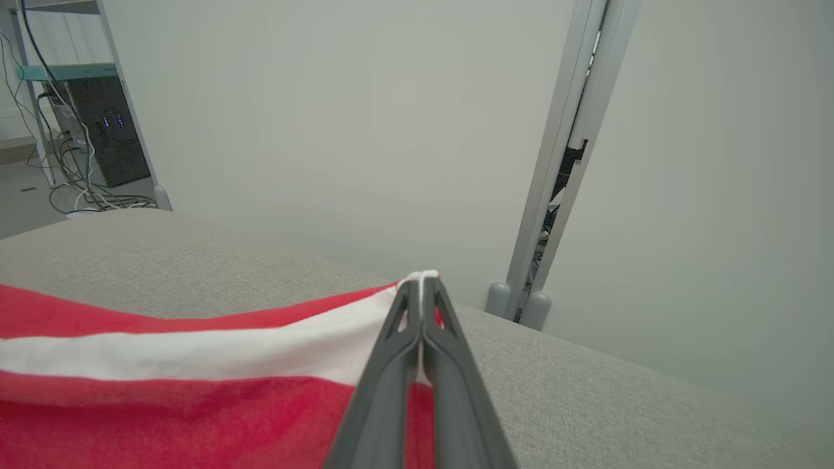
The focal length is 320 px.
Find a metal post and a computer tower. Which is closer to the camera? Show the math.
Metal post: at (549, 156), depth ≈ 47.4 cm
Computer tower: at (107, 130), depth ≈ 127.6 cm
Compare the depths: 47.4 < 127.6
Answer: metal post
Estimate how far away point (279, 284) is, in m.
0.344
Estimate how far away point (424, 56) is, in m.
0.476
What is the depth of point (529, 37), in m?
0.417
